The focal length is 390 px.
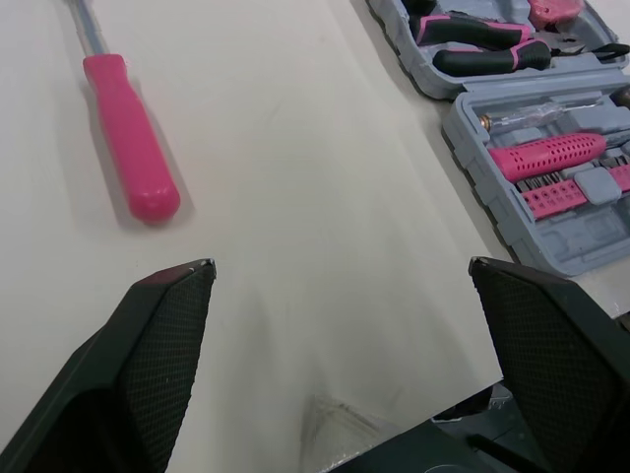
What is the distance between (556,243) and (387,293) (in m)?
0.102

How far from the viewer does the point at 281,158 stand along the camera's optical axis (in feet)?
0.618

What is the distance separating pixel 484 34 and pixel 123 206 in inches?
9.55

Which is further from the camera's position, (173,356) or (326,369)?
(326,369)

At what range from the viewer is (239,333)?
15.3cm

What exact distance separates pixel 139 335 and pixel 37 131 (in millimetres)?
145

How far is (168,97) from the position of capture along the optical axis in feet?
0.603

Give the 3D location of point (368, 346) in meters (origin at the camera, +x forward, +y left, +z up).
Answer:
(0.164, -0.024, -0.045)

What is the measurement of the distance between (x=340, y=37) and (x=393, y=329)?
6.76 inches

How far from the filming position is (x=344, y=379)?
0.156 metres

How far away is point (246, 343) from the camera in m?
0.153

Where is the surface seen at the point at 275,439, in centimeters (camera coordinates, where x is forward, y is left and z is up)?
(14.2, 1.3, -7.3)

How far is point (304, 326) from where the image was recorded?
0.528ft

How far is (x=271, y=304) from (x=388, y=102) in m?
0.133

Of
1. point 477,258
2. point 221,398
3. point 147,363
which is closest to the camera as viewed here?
point 147,363

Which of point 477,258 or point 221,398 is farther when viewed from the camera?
point 221,398

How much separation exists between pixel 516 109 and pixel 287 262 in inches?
6.79

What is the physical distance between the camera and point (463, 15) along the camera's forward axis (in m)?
0.246

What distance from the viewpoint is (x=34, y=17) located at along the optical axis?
0.609ft

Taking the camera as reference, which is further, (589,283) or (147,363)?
(589,283)

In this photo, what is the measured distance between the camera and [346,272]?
0.175 meters

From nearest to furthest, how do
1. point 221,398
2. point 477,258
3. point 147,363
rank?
point 147,363, point 477,258, point 221,398

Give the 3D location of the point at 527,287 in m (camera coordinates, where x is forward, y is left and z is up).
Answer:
(0.076, -0.043, -0.009)
